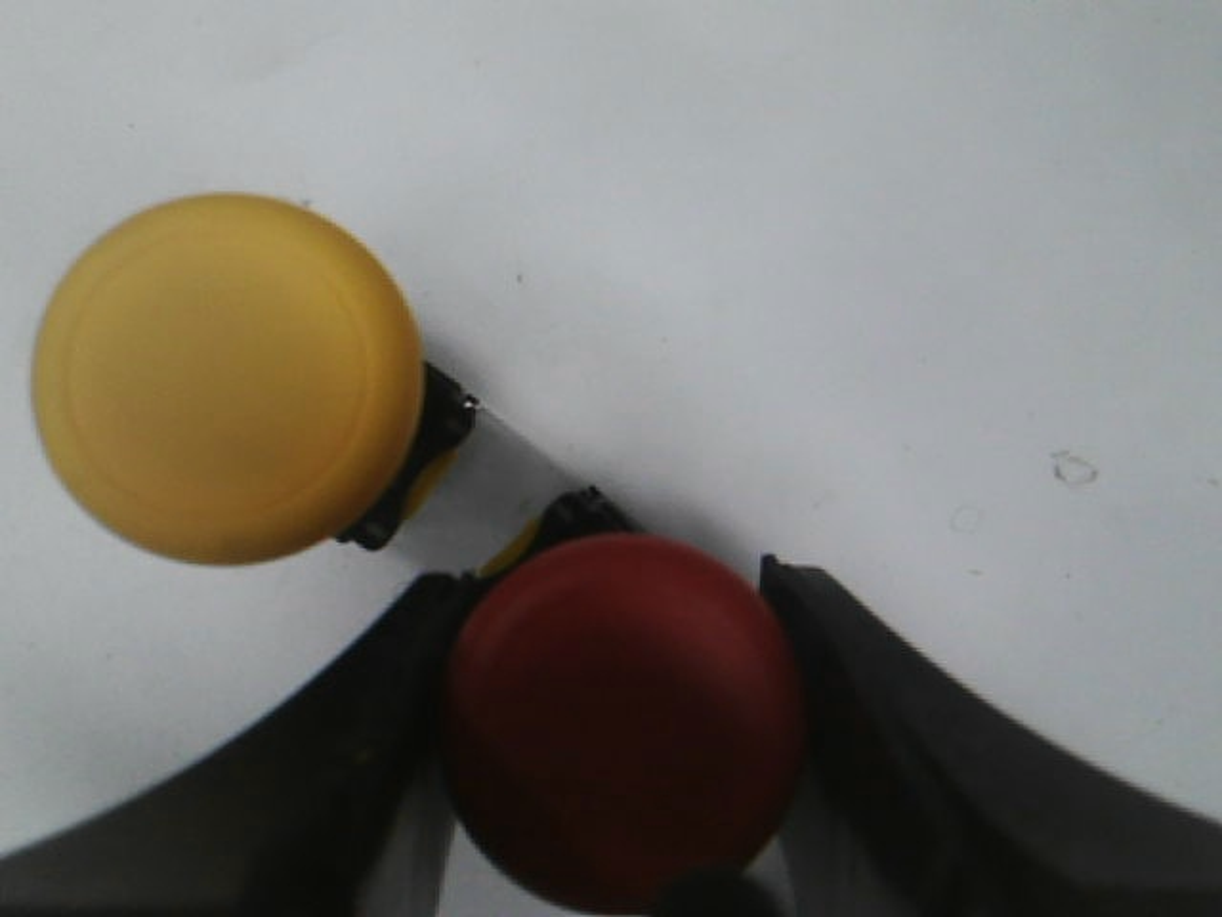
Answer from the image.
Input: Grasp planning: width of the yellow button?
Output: 3.8 cm
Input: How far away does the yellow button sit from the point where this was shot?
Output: 9.5 cm
